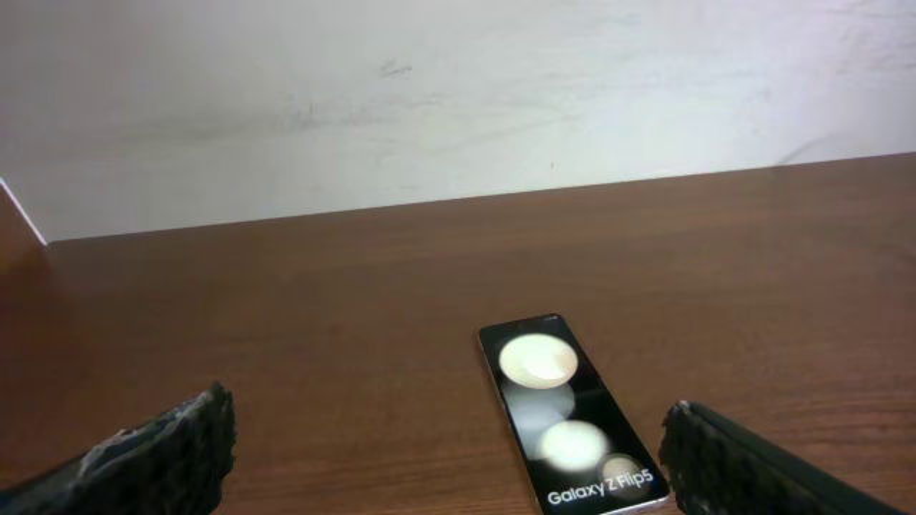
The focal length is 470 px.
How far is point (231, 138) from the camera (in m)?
0.570
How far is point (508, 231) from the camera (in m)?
0.531
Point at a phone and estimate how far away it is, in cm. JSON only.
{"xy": [596, 477], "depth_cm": 26.0}
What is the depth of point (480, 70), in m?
0.544
